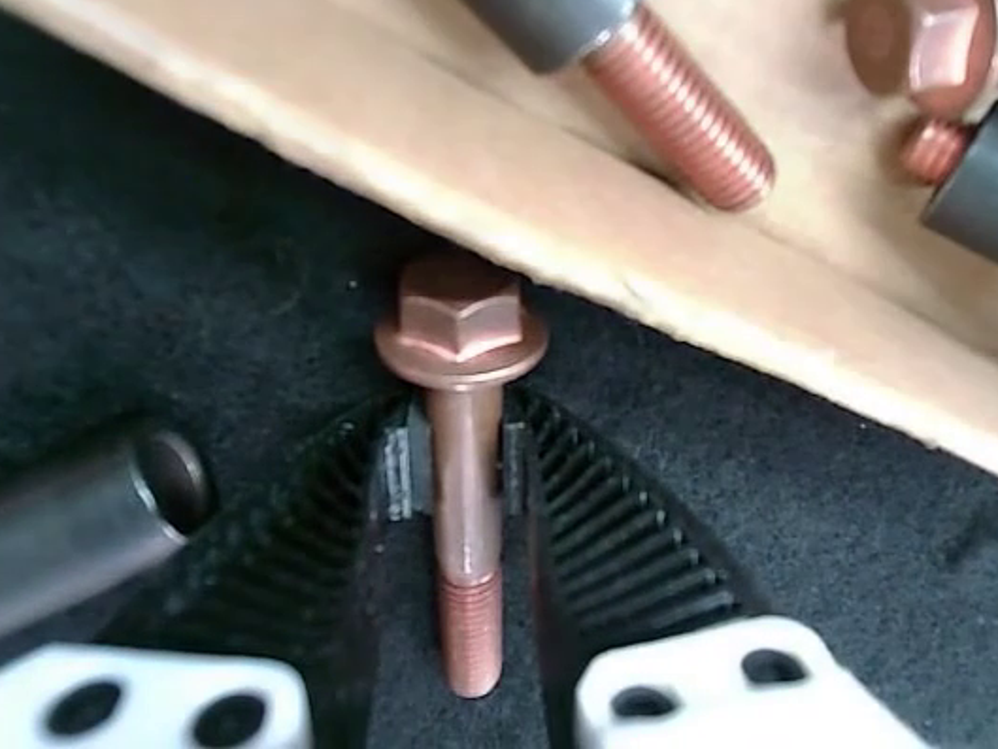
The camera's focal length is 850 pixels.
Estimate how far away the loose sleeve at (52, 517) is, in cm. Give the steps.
True size ≈ 2.0 cm
Edge pixels: (31, 474), (91, 597)
Apparent size = √((91 - 31)² + (597 - 474)²) = 137 px
Distance = focal length × true size / apparent size = 850 × 2.0 / 137 = 12.4 cm
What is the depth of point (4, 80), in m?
0.104
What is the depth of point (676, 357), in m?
0.127
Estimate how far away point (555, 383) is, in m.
0.127
